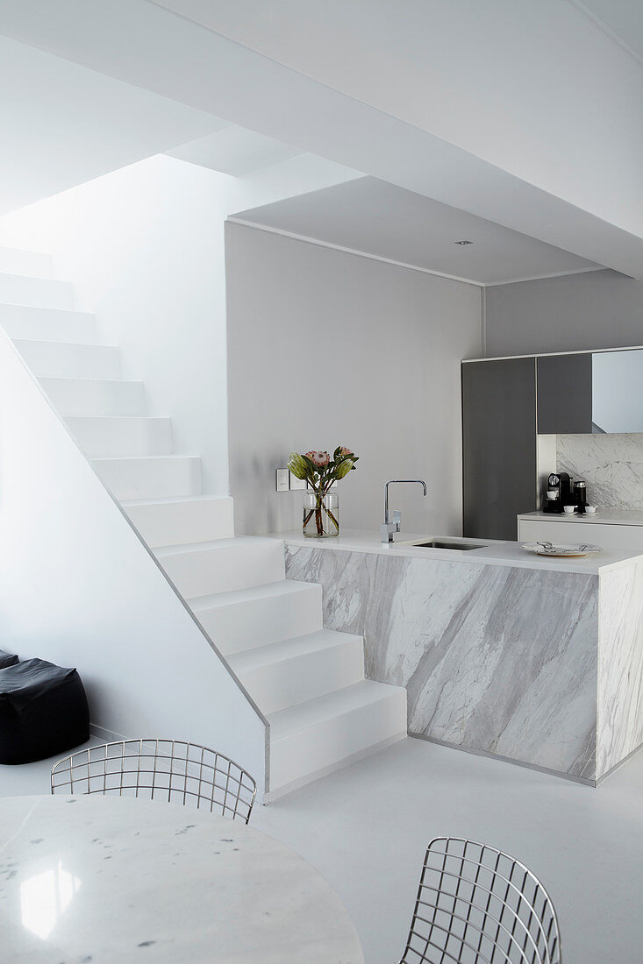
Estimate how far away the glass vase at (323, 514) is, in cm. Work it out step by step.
Opposite edges: (330, 491), (330, 537)
Real span ≈ 25.3 cm
Span in the image = 537 − 491 = 46 px
Focal length ≈ 840 px
Distance from the camera = focal length × real span ÷ span in the image = 840 × 25.3 ÷ 46 = 462.0 cm
